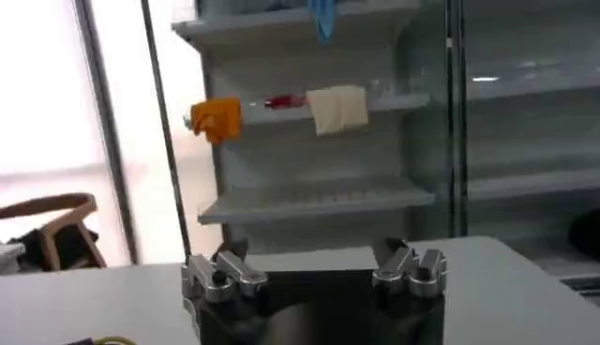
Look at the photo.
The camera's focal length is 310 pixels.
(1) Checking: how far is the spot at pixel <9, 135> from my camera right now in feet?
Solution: 6.0 ft
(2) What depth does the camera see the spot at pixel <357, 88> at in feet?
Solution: 3.6 ft
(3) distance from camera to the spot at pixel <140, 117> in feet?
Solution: 5.7 ft
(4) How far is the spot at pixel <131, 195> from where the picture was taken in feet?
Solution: 6.0 ft
